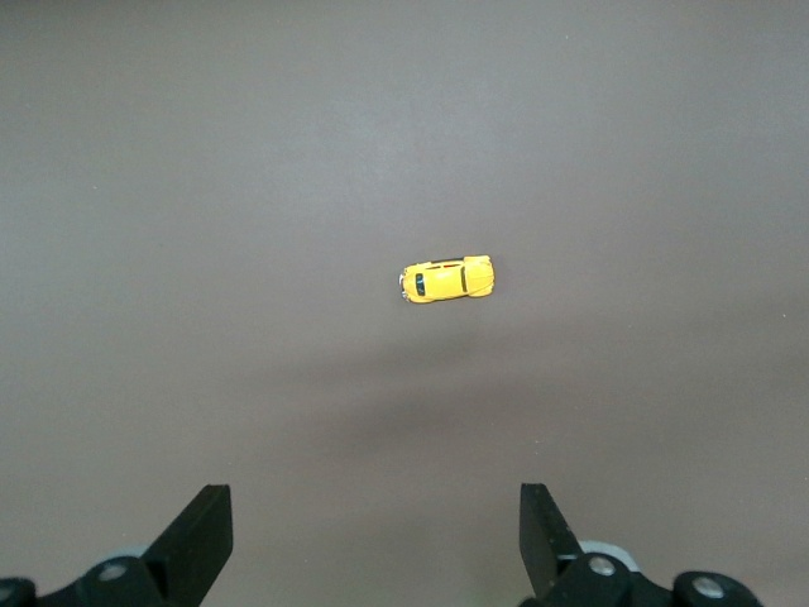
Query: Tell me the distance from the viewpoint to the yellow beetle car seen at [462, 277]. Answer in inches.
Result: about 22.0 in
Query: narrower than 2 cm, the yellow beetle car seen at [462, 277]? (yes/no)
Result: no
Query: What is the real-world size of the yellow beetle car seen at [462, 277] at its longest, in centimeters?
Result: about 10.8 cm
